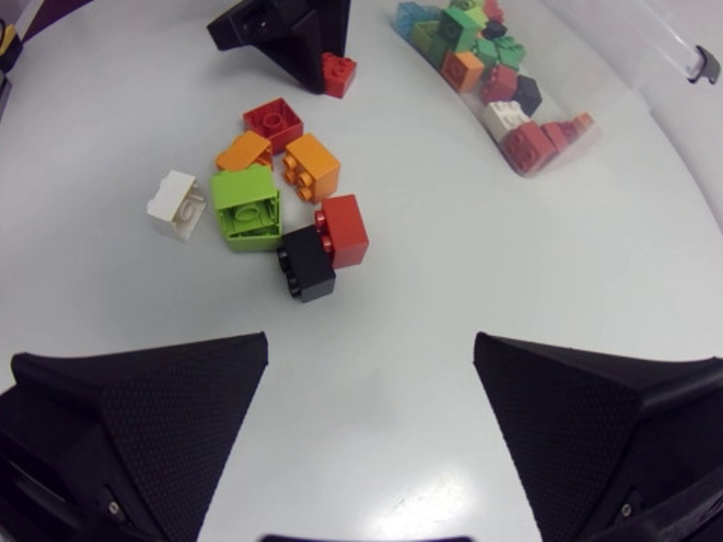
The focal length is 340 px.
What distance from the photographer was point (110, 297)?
0.178 meters

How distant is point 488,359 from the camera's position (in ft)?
0.312

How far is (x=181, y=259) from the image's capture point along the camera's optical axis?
194 mm

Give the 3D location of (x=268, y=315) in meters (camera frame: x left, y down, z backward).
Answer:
(0.054, 0.026, -0.193)

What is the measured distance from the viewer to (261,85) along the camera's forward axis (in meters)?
0.248

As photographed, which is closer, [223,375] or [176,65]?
[223,375]

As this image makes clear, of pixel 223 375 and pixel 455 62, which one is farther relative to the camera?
pixel 455 62

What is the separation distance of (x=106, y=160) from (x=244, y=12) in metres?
0.155

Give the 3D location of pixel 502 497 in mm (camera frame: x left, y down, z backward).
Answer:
(-89, 149, -173)

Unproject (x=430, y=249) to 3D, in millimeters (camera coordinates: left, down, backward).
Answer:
(-45, -14, -221)

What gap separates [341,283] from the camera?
0.672 ft

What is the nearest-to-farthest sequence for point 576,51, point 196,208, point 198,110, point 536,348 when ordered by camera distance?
point 536,348
point 576,51
point 196,208
point 198,110

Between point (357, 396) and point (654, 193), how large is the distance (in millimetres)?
404

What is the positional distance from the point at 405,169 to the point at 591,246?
17.3cm

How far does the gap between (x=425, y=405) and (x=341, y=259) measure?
99 mm

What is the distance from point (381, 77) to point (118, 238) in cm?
25.0

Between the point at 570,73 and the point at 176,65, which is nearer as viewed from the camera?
the point at 570,73

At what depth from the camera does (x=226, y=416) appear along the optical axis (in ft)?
0.263

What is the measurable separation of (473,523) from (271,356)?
166 millimetres

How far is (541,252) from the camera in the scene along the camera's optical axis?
0.235 metres

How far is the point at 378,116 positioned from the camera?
252 millimetres

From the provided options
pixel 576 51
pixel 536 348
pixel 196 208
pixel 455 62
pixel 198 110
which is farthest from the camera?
pixel 455 62

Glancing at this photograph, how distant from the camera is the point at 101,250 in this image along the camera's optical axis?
18.6 cm
